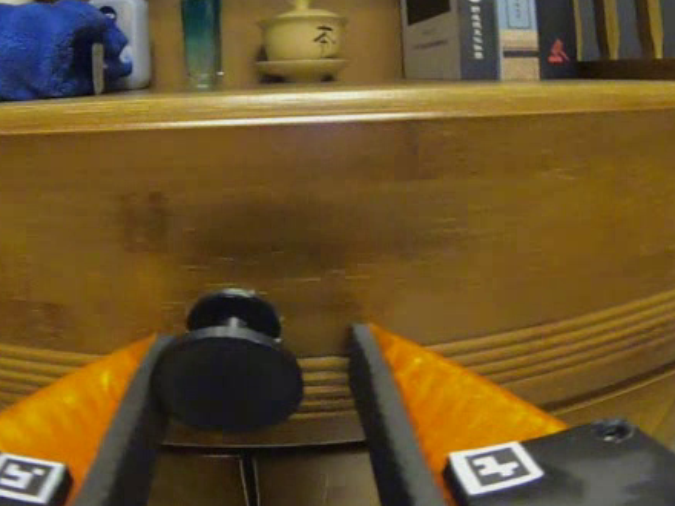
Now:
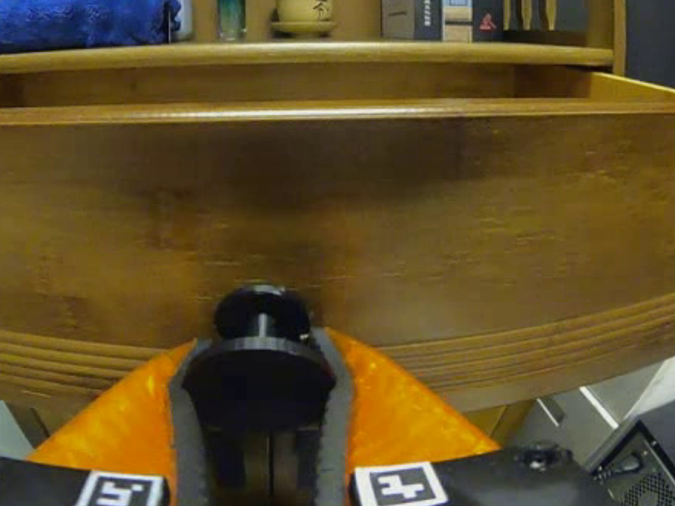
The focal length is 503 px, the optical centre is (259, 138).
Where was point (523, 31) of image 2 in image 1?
[609, 62]
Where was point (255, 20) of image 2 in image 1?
[235, 60]
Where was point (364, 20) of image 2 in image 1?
[380, 57]
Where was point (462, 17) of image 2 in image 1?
[525, 46]
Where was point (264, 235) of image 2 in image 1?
moved
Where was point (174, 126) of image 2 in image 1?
moved
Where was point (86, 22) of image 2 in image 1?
out of view
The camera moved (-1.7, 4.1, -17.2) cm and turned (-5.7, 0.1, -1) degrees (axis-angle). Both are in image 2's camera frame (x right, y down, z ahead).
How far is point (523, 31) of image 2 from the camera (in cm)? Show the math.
Match in image 1: (609, 62)
Lens distortion: too large to triangulate
Depth ≈ 46.6 cm
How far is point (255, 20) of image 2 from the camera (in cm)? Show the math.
Match in image 1: (235, 60)
Lens distortion: too large to triangulate
Depth ≈ 68.4 cm
